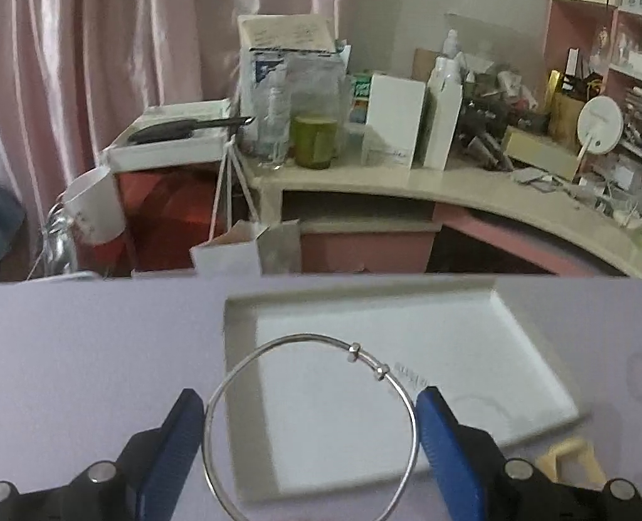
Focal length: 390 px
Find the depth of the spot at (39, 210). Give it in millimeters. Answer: 868 mm.
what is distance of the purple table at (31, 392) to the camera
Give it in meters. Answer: 0.25 m.
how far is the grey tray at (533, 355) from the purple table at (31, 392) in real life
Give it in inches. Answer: 19 in.
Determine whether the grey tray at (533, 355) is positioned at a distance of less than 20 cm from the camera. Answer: No.
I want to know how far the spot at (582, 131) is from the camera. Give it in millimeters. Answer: 846 mm.
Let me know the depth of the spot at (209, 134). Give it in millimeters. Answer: 611 mm.
